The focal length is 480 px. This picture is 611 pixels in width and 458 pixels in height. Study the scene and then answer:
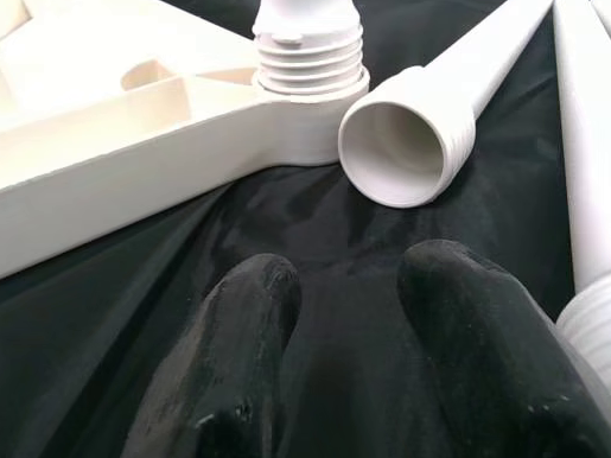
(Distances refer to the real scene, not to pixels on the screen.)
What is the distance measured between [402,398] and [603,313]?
53mm

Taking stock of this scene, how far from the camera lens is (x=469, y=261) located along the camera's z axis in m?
0.08

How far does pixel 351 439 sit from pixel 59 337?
9.5 cm

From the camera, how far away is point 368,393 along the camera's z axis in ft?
0.42

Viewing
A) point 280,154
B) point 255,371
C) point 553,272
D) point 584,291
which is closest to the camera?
point 255,371

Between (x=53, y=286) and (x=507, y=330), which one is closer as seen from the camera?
(x=507, y=330)

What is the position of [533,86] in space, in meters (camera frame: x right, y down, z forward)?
(0.129, -0.081, 0.266)

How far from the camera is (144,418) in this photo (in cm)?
6.2

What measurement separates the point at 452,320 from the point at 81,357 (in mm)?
115

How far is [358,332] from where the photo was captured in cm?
14.5

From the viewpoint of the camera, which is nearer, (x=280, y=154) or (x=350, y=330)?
(x=350, y=330)

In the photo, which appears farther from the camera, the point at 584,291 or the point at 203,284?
the point at 203,284

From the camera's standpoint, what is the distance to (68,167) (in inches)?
6.36

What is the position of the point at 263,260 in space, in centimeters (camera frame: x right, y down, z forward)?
(-0.8, 0.6, 9.9)

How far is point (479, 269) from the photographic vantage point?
7.9cm

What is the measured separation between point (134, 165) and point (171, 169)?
0.01m

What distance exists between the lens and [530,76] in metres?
0.28

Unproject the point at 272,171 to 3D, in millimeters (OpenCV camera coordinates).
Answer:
(-15, -27, 221)

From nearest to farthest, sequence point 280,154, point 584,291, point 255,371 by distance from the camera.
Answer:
1. point 255,371
2. point 584,291
3. point 280,154

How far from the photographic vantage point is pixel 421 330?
9.8cm

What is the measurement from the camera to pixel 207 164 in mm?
196

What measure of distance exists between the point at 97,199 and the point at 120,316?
0.05 meters

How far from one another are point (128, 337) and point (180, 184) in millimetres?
68
